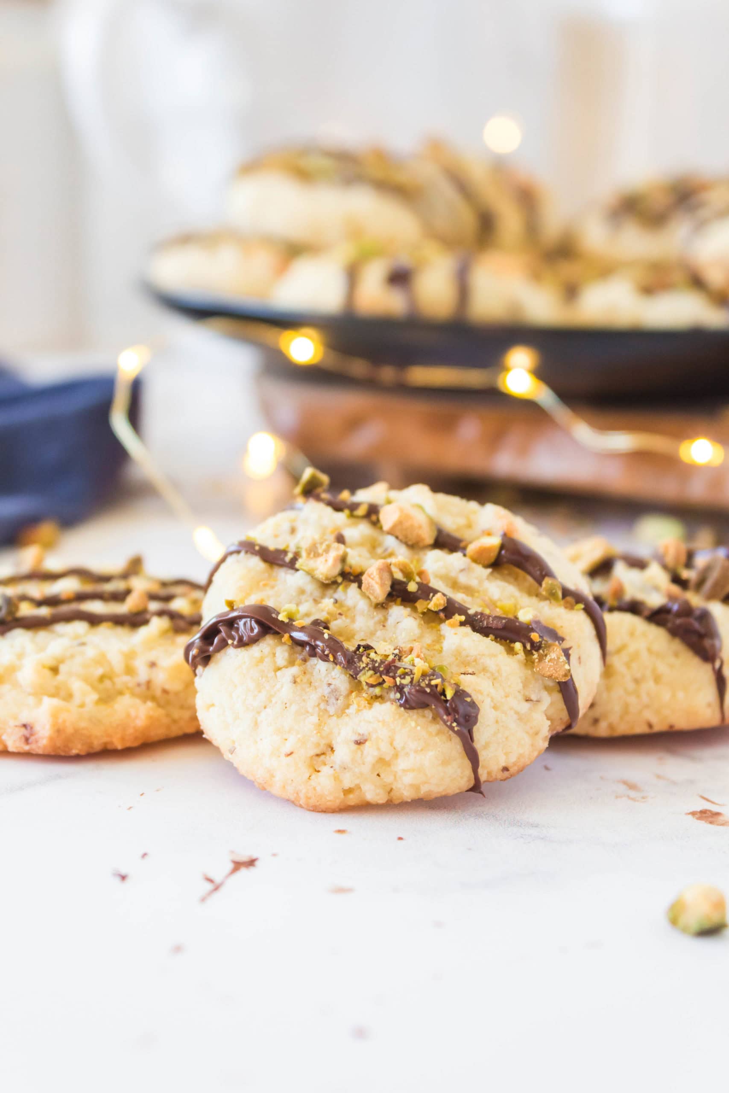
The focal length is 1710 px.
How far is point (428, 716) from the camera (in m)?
0.25
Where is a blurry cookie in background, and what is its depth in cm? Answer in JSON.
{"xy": [422, 284], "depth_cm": 38.7}
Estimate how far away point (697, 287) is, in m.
0.39
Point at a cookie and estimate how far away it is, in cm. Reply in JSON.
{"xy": [393, 646], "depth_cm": 26.0}
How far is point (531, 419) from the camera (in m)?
0.41
